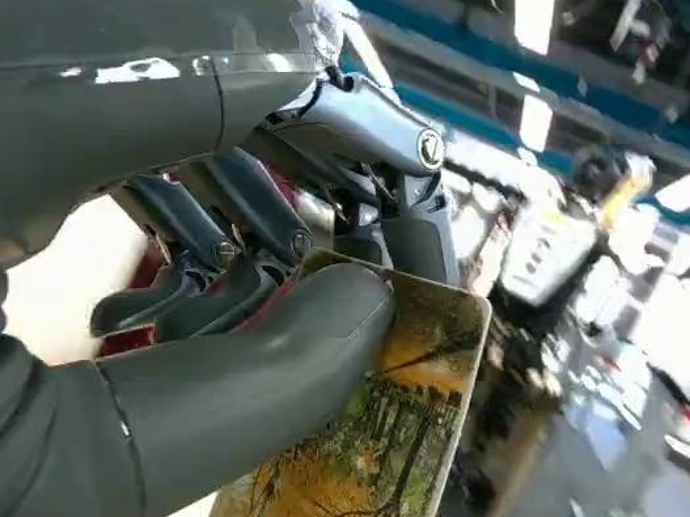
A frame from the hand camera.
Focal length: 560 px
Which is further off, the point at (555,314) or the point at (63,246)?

The point at (555,314).

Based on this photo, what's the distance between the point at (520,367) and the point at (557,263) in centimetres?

42.1 centimeters.

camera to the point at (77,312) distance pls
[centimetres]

62.1 centimeters.

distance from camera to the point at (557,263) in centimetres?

172.1 centimeters.

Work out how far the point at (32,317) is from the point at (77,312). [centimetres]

5.2 centimeters.

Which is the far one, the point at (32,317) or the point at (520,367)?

The point at (520,367).

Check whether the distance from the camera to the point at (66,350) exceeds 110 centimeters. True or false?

False.

